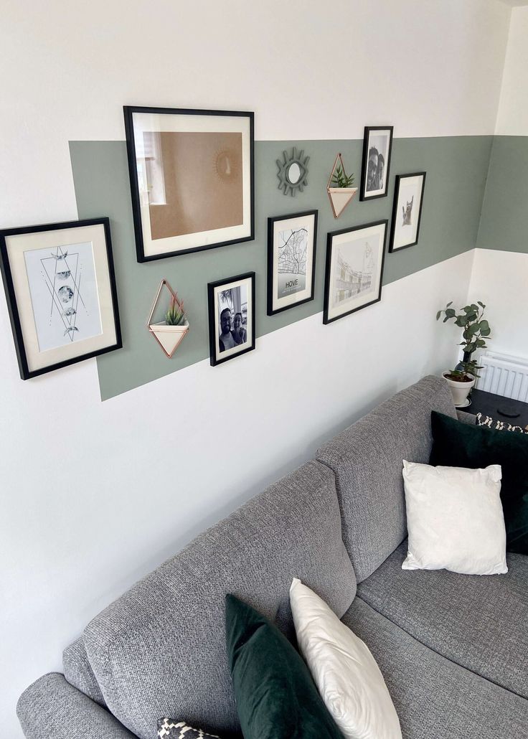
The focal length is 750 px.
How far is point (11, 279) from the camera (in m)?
1.967
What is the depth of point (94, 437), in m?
2.281
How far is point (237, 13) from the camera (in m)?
2.327
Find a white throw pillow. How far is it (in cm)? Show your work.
Position in the image: (455, 519)
Opposite edges: (425, 464), (483, 573)
Apparent size = √((483 − 425)² + (573 − 464)²) = 123 px
Actual size ≈ 46.0 cm
Depth = focal length × actual size / apparent size = 750 × 46.0 / 123 = 280.5 cm
